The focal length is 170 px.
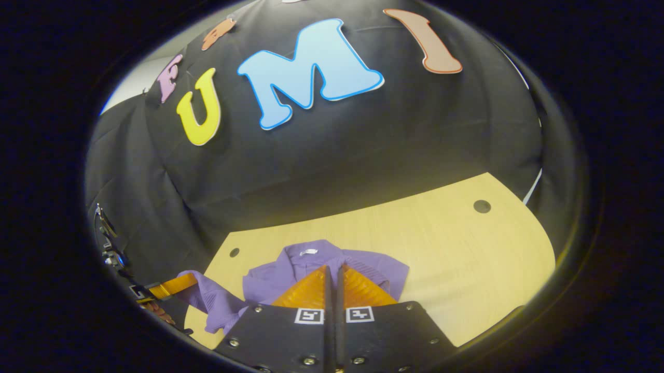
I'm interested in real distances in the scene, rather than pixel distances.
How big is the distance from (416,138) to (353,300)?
42.6 cm

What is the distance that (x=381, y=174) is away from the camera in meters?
0.450

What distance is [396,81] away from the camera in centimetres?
29.2

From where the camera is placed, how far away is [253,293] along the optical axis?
1.024 feet

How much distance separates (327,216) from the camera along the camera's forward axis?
1.863 feet

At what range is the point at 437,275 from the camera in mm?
232

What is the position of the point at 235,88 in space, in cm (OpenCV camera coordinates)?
(-30.9, -37.0, 36.3)

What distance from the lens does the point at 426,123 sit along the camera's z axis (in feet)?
1.134

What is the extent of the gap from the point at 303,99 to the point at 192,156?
57.5cm

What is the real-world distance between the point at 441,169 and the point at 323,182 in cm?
35.8

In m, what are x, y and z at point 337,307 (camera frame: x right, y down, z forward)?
(0.003, 0.078, 0.075)

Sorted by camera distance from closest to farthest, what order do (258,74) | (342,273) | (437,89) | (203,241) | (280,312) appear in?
(280,312)
(342,273)
(437,89)
(258,74)
(203,241)

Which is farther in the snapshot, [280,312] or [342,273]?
[342,273]

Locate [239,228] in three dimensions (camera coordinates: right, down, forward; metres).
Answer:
(-0.468, 0.217, 0.726)

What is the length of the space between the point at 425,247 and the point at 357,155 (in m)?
0.309

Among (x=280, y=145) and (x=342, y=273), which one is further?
(x=280, y=145)

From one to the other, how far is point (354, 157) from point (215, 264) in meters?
0.716

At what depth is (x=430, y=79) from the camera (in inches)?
10.53

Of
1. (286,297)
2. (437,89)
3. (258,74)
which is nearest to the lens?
(286,297)

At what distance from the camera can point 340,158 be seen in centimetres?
44.1

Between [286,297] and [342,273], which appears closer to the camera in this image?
[286,297]

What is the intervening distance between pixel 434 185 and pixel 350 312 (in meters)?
0.499

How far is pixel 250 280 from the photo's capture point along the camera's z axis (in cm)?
36.2
